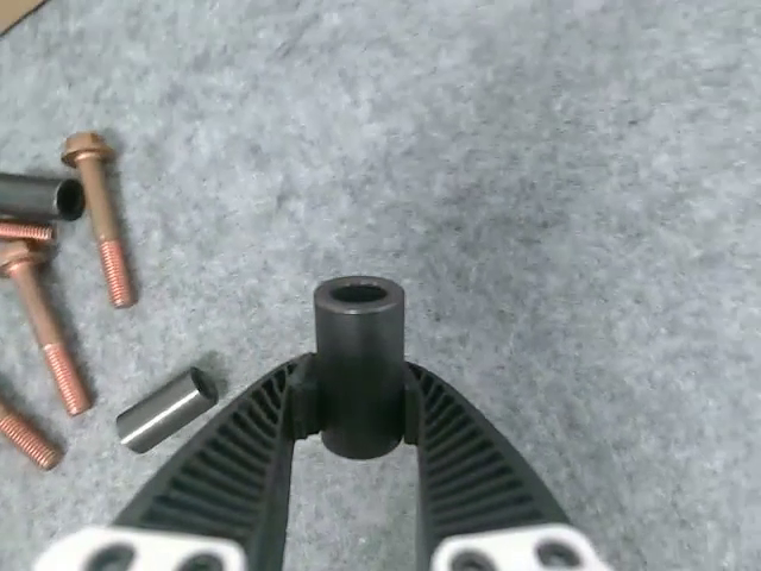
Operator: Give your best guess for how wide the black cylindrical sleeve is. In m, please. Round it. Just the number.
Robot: 0.02
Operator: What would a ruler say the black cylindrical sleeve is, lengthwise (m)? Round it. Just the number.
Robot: 0.04
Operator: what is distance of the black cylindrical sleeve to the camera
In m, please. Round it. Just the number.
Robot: 0.11
